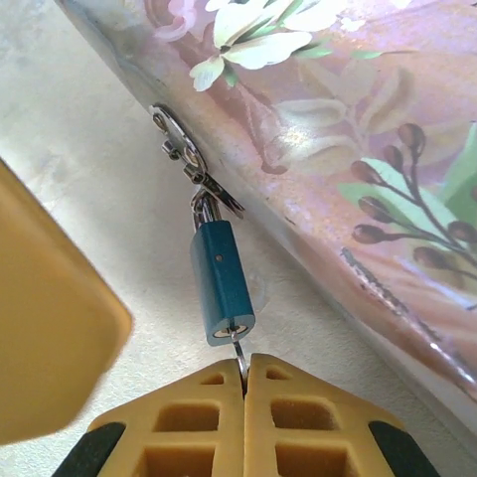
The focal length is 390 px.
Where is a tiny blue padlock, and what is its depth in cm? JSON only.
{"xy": [223, 290], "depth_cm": 9.5}
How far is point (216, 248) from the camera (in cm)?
10.2
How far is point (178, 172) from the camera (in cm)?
18.8
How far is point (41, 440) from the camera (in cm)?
15.1
